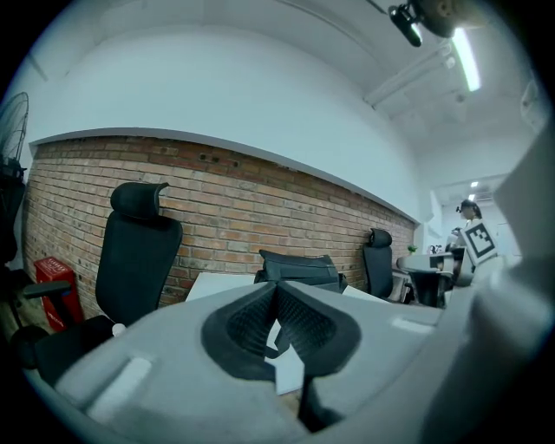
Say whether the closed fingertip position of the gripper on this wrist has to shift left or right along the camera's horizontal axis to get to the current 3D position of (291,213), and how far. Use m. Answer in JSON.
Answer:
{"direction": "right", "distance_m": 0.087}

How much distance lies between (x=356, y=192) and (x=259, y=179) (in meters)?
0.805

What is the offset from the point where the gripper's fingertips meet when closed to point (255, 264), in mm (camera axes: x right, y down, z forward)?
(-130, 206, 609)

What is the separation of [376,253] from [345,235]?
1.231 ft

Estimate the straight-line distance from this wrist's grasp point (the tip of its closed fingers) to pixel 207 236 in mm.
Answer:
641

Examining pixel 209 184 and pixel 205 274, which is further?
pixel 209 184

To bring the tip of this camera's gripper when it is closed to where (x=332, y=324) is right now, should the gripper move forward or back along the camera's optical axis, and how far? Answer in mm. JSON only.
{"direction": "back", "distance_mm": 62}

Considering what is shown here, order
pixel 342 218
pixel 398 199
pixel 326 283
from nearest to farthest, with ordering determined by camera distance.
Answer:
pixel 326 283 → pixel 342 218 → pixel 398 199

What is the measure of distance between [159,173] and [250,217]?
1.859 ft

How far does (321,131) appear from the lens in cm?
75.9

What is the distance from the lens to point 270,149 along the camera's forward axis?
0.629m

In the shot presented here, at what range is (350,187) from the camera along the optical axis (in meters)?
0.923

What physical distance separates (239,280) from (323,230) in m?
0.644

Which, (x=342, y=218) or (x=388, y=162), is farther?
(x=388, y=162)

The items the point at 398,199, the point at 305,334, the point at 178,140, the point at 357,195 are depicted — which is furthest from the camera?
the point at 398,199

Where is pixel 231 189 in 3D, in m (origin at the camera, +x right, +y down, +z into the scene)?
(-0.251, -0.166, 0.689)

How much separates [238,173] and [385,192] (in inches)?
51.71

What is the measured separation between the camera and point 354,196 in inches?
41.37

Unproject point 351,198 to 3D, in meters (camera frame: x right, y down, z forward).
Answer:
(0.649, -0.186, 1.037)

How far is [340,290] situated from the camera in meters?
0.443

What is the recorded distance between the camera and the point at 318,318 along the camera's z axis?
2.24 inches

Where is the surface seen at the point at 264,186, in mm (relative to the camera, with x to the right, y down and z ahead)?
(-70, -200, 761)

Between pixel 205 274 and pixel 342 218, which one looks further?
pixel 342 218

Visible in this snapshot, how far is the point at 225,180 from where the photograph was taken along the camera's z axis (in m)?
0.680

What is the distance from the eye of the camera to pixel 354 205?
1045mm

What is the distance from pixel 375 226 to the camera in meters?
1.168

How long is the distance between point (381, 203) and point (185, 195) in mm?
1630
